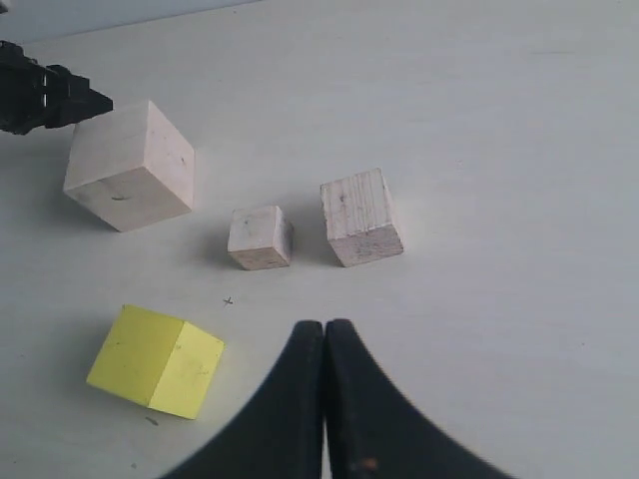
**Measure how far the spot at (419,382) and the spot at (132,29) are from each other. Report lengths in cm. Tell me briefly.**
I'd say 58.8 centimetres.

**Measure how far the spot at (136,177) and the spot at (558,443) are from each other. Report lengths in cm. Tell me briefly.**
I'd say 36.2 centimetres.

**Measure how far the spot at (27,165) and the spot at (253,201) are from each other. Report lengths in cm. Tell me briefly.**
I'd say 32.9 centimetres.

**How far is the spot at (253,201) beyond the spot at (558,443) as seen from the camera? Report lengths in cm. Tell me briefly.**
Something like 16.7 centimetres.

